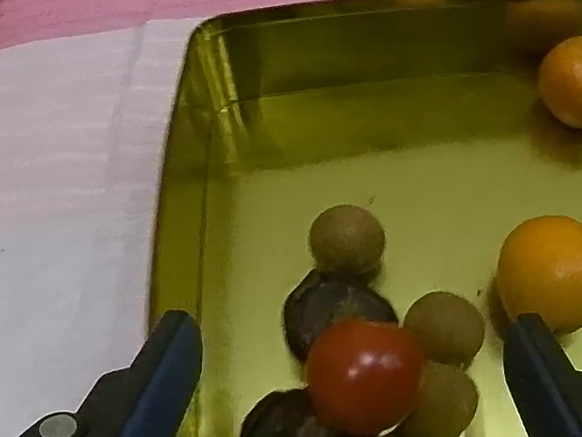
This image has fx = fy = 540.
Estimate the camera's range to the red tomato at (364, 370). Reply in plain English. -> Close to 0.125 m.
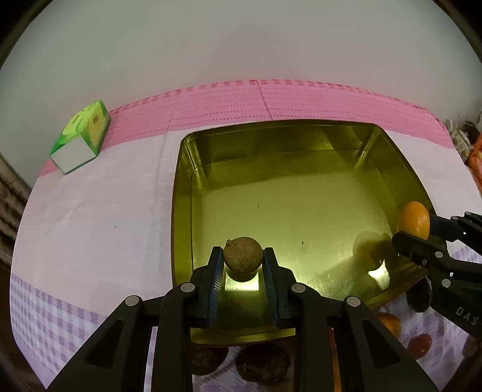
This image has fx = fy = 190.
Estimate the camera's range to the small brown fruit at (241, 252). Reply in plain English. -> Close to 0.110 m.
